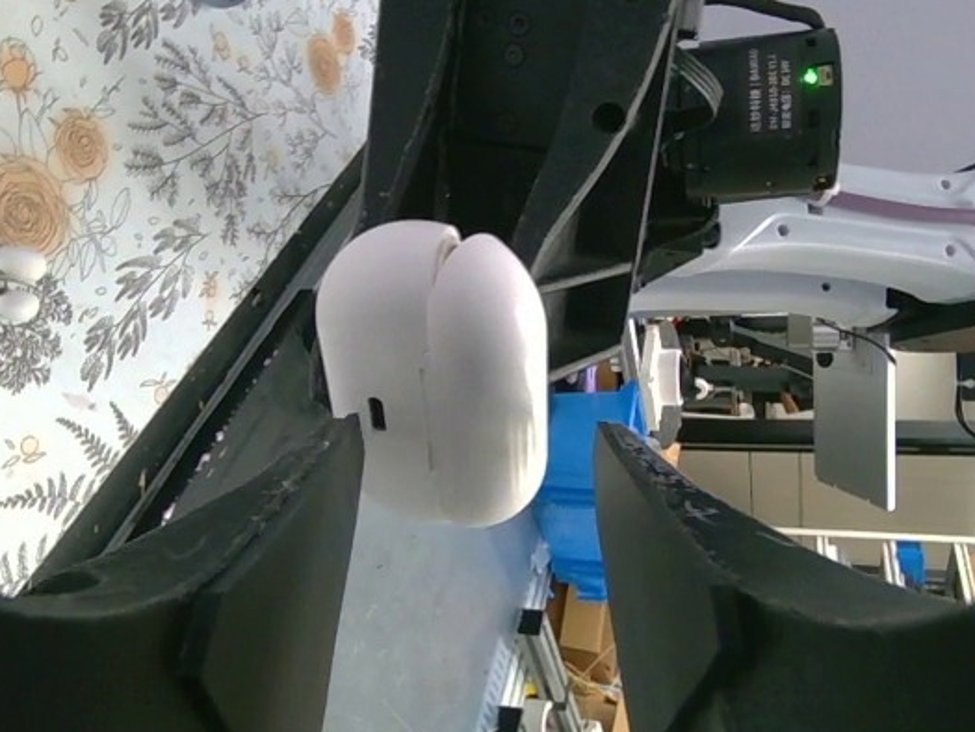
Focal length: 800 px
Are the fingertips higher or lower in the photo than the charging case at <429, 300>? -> Lower
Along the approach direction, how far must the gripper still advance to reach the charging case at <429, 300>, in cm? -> 0.9cm
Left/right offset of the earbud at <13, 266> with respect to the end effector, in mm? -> Left: 173mm
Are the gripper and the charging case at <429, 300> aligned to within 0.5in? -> No
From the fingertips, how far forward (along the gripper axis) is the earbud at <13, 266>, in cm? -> 12.7cm
